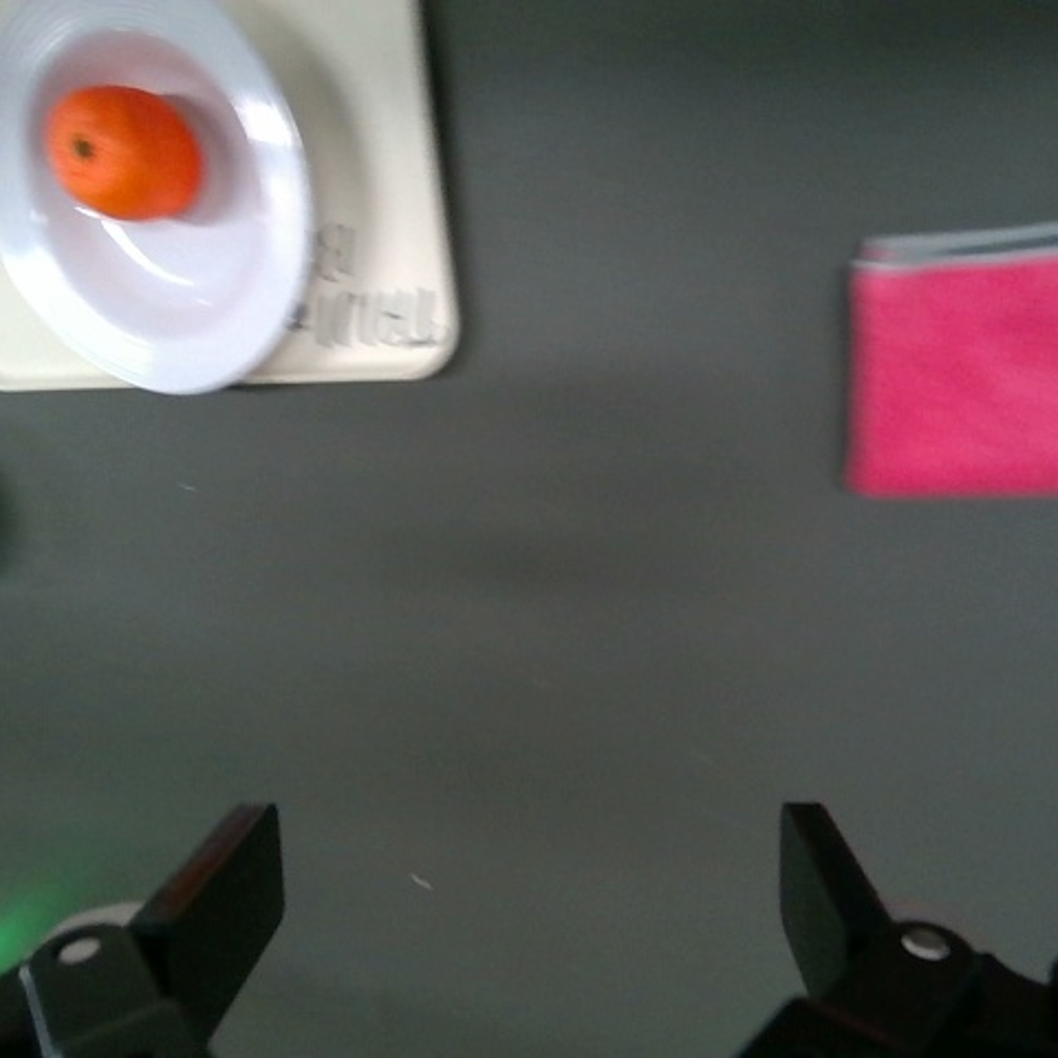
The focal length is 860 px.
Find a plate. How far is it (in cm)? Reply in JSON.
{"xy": [223, 298], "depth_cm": 51.2}
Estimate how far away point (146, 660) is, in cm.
64.5
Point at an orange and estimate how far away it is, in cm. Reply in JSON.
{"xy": [126, 150], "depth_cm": 43.5}
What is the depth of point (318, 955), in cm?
70.6
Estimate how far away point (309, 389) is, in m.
0.52
